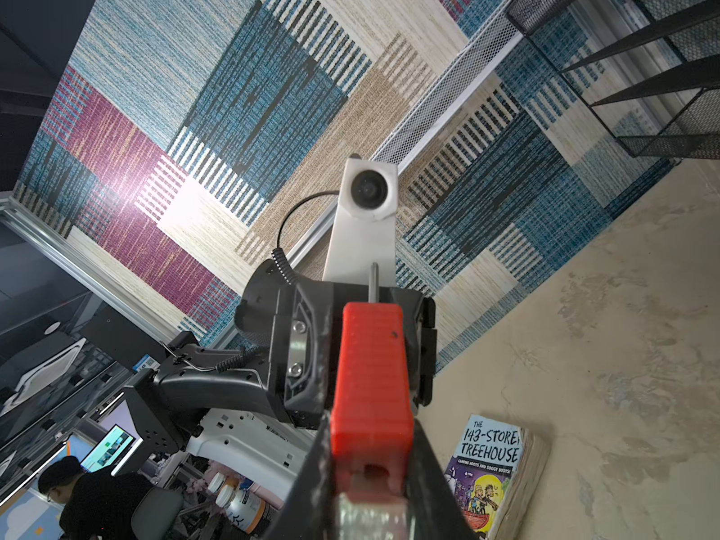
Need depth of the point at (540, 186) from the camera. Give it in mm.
Maybe 594 mm.

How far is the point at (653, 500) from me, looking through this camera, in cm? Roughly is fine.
The camera is 27 cm from the point at (653, 500).

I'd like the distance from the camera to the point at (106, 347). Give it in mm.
Its depth is about 827 mm.

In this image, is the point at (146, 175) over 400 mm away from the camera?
Yep

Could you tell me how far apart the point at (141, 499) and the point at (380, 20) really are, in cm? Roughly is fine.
296 cm or so.

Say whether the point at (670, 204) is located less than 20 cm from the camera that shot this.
Nope

